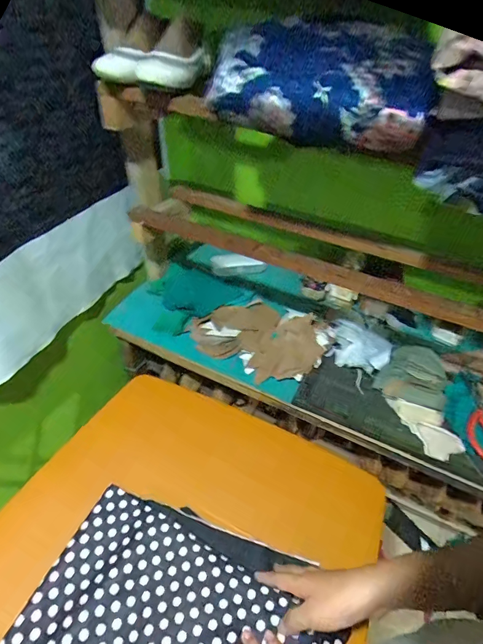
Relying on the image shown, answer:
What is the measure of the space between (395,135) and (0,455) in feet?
3.387

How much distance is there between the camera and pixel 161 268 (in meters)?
1.038

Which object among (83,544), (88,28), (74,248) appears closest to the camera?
(83,544)

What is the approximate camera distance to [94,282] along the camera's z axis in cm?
95.6

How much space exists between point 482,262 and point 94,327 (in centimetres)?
92.6

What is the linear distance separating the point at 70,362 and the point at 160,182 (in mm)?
519

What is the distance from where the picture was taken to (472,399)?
0.747 meters

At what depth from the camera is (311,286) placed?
3.242 ft

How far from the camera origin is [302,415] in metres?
0.792

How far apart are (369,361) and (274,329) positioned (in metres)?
0.232

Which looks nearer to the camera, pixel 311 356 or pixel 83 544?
pixel 83 544

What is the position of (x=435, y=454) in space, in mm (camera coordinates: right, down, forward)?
(359, 245, 695)

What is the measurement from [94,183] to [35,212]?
145 mm

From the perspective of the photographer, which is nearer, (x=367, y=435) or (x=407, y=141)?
(x=407, y=141)

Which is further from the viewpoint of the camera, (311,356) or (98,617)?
(311,356)

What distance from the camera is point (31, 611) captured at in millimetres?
427

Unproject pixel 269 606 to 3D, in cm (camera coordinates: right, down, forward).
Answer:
(3.2, 33.0, 43.6)

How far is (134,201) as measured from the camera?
2.967 ft

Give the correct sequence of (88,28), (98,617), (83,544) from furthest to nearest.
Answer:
(88,28), (83,544), (98,617)

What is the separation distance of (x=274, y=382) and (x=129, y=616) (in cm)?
47.4

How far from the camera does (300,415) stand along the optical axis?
79.4 cm

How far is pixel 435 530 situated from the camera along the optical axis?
1082 millimetres

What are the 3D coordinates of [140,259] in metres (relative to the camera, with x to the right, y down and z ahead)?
(-0.275, -0.170, 1.024)
